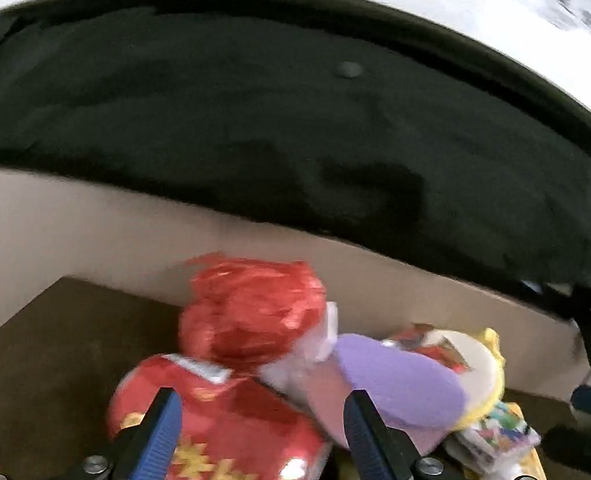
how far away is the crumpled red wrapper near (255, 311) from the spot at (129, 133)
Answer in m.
0.174 m
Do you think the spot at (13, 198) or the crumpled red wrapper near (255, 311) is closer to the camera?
The crumpled red wrapper near (255, 311)
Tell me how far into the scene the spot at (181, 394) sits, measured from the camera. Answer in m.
0.160 m
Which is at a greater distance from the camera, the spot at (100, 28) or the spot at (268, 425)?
The spot at (100, 28)
